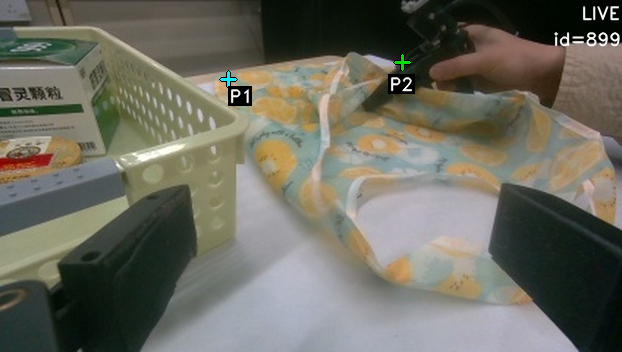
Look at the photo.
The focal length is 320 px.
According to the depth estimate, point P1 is 45.3cm from the camera.
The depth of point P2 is 39.5cm.
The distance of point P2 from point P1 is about 23.9cm.
